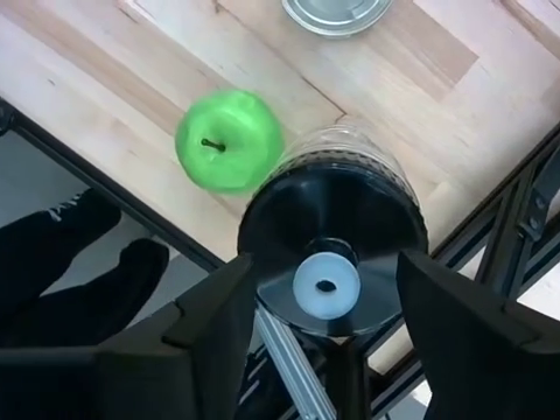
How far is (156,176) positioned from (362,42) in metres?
0.214

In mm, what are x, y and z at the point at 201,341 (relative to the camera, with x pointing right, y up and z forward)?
(-13, -22, 63)

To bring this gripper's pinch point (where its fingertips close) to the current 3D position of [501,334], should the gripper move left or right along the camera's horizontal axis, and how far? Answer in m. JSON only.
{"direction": "right", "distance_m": 0.022}

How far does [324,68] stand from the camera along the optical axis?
0.301 meters

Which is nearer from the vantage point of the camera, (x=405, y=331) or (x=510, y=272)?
(x=510, y=272)

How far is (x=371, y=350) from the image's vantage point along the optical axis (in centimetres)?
35.1

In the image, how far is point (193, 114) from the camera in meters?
0.267

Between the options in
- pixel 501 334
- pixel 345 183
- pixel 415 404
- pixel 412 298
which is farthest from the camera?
pixel 415 404

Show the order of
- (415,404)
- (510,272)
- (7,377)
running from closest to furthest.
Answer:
(7,377) < (510,272) < (415,404)

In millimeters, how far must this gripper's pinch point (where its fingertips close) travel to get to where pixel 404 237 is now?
30

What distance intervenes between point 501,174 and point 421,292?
0.261 m

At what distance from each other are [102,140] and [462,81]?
0.314 metres

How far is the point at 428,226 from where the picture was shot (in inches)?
12.82

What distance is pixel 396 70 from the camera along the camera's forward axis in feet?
0.959

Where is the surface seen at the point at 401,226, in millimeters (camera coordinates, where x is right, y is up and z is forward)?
(40, -6, 122)

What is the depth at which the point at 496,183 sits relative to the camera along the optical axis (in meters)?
0.304

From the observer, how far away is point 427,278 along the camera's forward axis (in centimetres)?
8.8

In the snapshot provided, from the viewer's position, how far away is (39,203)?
4.556 ft

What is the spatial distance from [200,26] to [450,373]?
0.311 meters

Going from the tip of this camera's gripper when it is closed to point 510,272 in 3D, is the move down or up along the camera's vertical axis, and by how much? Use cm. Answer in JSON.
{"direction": "down", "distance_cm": 2.3}

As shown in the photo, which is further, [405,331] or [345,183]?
[405,331]

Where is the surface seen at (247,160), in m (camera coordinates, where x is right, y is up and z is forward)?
(-0.022, 0.034, 0.265)

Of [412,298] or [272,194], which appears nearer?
[412,298]

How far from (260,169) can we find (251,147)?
0.058 feet

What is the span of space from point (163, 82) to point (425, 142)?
22.6 centimetres

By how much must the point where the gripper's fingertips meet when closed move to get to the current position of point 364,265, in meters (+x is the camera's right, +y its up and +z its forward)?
(0.012, -0.001, 0.017)

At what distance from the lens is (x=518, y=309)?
0.069 m
